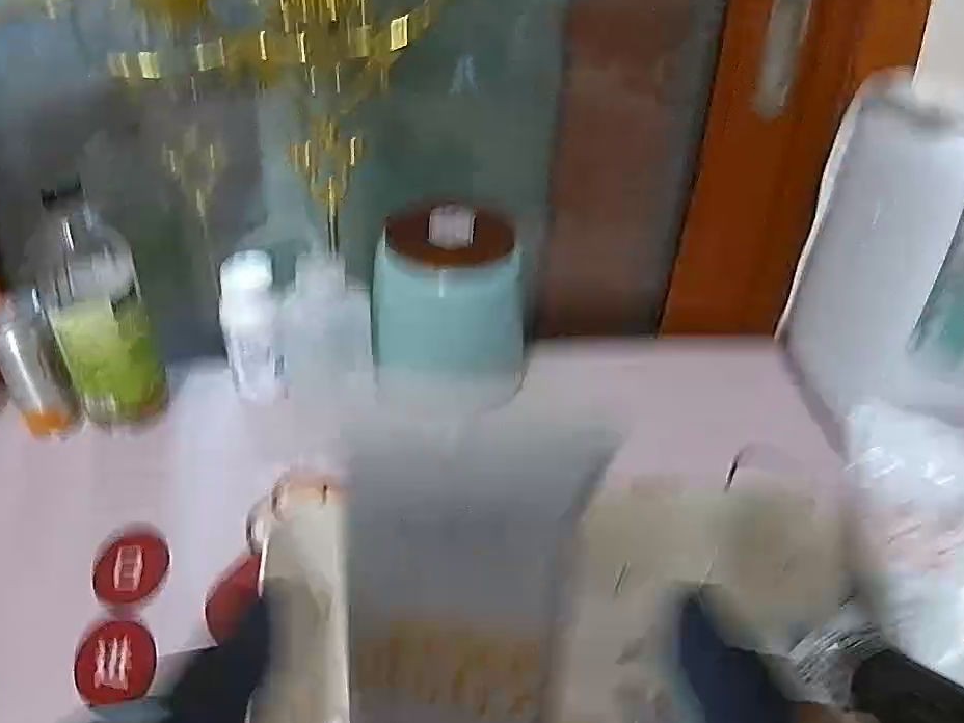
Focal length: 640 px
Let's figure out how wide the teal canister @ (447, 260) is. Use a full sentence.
From the image, the width of the teal canister @ (447, 260) is estimated at 9.8 cm.
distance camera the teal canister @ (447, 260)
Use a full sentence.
Relative to the camera, the teal canister @ (447, 260) sits at a depth of 38.8 cm.
